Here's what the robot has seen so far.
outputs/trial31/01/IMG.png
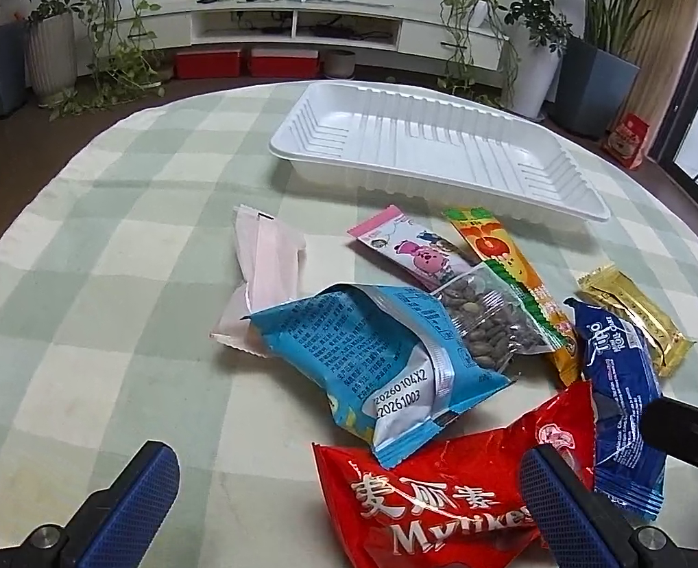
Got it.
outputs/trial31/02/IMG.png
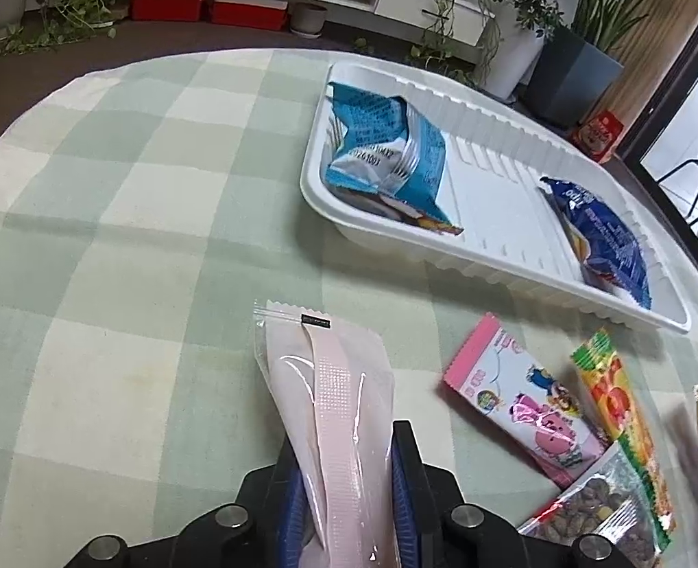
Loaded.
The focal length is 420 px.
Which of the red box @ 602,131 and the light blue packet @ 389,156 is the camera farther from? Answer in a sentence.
It would be the red box.

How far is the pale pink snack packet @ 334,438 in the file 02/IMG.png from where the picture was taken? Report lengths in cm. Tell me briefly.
10.4cm, roughly.

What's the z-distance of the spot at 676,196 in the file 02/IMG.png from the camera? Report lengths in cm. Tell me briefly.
Around 222.3cm.

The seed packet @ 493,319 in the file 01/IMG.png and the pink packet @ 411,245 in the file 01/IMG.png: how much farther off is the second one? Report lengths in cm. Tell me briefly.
Looks like 5.4cm.

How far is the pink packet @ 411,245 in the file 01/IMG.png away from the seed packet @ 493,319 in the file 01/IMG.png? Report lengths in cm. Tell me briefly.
Best guess: 8.0cm.

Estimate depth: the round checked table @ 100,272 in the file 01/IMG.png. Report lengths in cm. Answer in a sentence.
It's 23.9cm away.

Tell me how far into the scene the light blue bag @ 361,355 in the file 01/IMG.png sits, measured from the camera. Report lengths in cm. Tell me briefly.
17.9cm or so.

